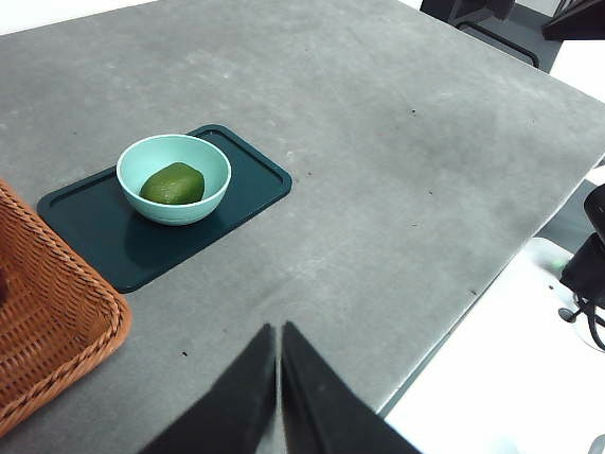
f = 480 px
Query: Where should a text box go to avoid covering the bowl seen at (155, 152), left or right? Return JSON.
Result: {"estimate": "right"}
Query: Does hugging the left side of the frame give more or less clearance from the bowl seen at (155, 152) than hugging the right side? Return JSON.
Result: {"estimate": "less"}
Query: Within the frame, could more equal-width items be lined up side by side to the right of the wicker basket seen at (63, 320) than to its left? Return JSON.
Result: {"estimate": "yes"}
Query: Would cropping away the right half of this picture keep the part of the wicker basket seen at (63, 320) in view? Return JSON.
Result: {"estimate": "yes"}
